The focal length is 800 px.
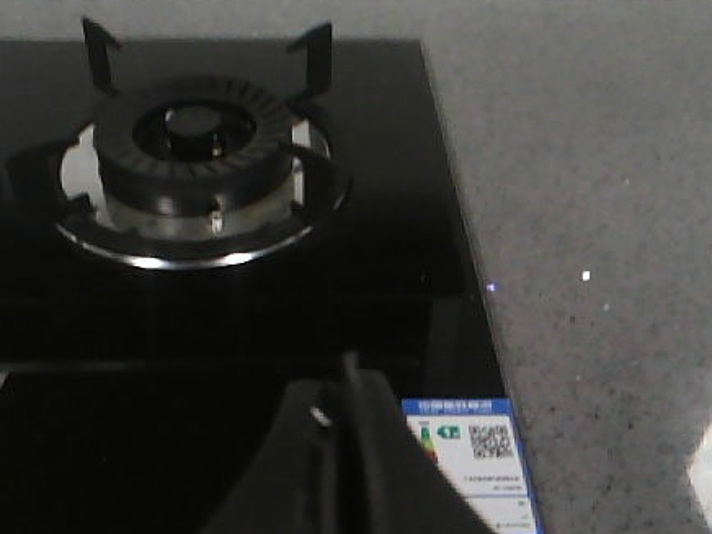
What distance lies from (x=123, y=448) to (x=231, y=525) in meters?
0.26

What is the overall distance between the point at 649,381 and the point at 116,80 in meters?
0.38

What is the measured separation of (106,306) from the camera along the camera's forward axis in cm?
38.0

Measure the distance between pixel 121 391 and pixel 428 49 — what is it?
1.206ft

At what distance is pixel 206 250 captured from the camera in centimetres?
40.0

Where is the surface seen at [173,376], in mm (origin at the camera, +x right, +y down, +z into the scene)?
(-80, 48, 352)

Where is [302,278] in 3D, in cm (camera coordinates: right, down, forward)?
(-2.6, 0.6, 40.0)

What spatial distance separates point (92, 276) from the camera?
0.39m

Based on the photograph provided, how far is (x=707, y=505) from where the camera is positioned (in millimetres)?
329

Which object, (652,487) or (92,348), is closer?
(652,487)

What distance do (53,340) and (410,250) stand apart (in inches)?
7.10

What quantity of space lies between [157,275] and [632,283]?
0.24m

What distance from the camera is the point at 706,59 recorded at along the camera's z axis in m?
0.61

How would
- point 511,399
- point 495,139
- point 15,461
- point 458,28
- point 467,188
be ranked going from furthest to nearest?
point 458,28, point 495,139, point 467,188, point 511,399, point 15,461

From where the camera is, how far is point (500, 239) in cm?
44.2

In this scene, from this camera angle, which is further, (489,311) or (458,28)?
(458,28)

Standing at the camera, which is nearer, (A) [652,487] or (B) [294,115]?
(A) [652,487]

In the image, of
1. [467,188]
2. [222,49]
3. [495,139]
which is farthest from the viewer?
[222,49]

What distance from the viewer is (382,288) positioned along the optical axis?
0.40m

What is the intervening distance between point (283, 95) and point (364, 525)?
18.40 inches

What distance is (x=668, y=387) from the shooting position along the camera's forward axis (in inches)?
14.64

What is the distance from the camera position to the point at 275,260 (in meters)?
0.41

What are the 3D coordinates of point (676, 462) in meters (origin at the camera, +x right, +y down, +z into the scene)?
(0.131, 0.080, 0.343)
